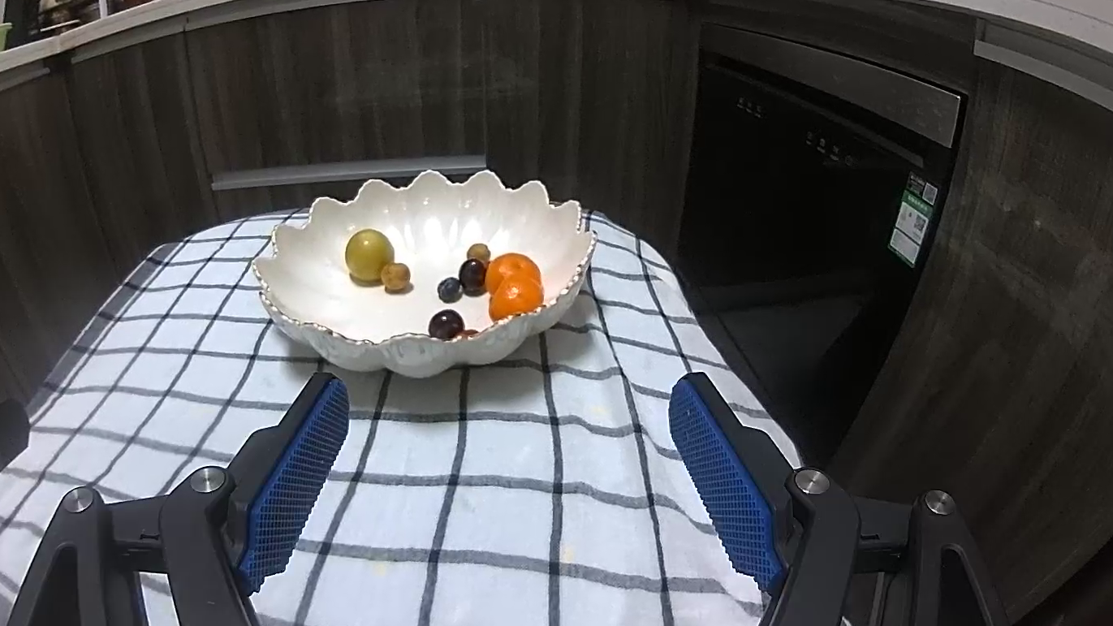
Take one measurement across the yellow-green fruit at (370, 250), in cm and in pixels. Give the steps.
Physical span ≈ 4.8 cm
Opposite edges: (351, 275), (383, 235)
Apparent span = sqrt((383 - 351)^2 + (275 - 235)^2) = 51 px
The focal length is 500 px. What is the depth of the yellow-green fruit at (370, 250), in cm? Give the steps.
Depth = focal length * physical span / apparent span = 500 * 4.8 / 51 = 47.1 cm
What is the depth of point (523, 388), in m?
0.340
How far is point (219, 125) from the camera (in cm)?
85.9
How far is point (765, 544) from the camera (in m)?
0.063
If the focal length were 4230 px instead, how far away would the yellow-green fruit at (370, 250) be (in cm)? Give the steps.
Depth = focal length * physical span / apparent span = 4230 * 4.8 / 51 = 398.1 cm
